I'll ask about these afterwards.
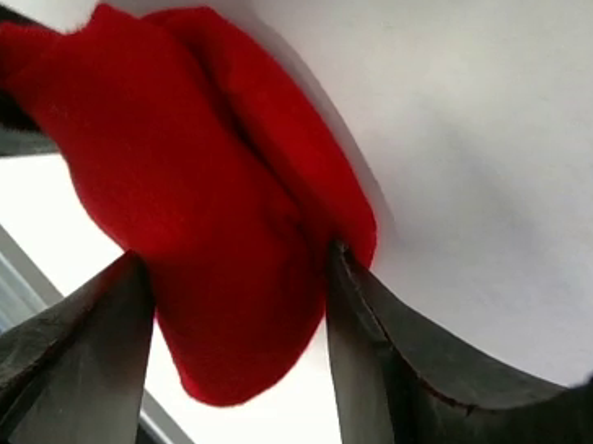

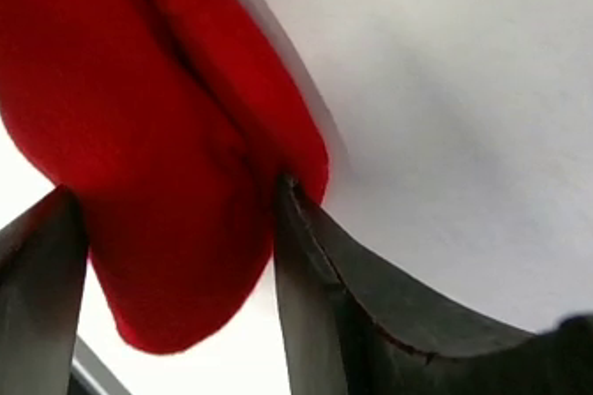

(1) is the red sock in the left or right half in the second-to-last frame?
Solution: Left.
